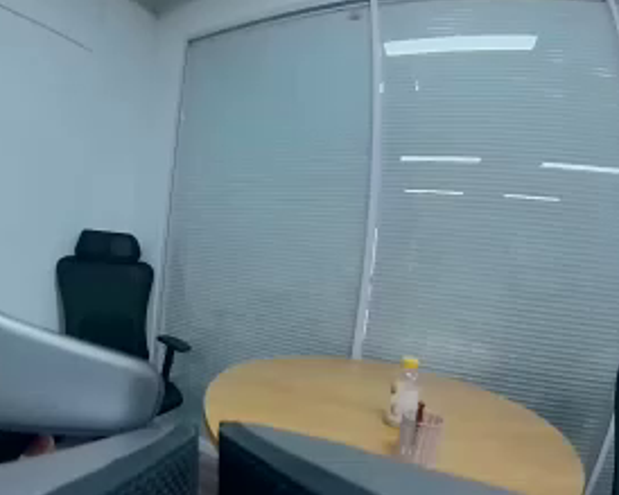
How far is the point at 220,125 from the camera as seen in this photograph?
5.624ft

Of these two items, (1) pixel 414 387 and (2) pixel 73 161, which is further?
(2) pixel 73 161

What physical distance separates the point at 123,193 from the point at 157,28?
1162 millimetres

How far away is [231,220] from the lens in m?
1.680

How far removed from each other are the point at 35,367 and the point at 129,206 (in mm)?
1963

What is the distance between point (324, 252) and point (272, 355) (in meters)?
0.552

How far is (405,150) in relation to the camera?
1.466 m

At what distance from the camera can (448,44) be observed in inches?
55.50

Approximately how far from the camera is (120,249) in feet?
5.217

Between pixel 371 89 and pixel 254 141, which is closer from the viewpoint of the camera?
pixel 371 89

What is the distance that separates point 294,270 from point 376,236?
39.1 centimetres

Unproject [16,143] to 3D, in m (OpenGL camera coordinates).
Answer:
(-1.276, 0.488, -1.121)

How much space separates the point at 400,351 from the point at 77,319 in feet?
4.919

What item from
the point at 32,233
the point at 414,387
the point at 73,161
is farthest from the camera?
the point at 73,161

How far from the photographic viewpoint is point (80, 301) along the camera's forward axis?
1401 mm

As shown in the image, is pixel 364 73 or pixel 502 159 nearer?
pixel 502 159

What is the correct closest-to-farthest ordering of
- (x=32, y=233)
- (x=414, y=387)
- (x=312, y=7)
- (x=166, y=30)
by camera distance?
(x=414, y=387)
(x=32, y=233)
(x=312, y=7)
(x=166, y=30)

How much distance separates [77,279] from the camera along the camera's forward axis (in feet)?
4.608

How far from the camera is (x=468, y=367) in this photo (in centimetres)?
136.7

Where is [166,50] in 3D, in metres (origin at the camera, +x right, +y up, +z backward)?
(-0.833, 1.256, -1.832)

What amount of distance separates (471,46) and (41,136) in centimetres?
199.4

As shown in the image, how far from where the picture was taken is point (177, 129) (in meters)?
1.786

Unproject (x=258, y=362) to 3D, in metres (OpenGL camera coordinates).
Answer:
(-0.169, -0.413, -1.184)
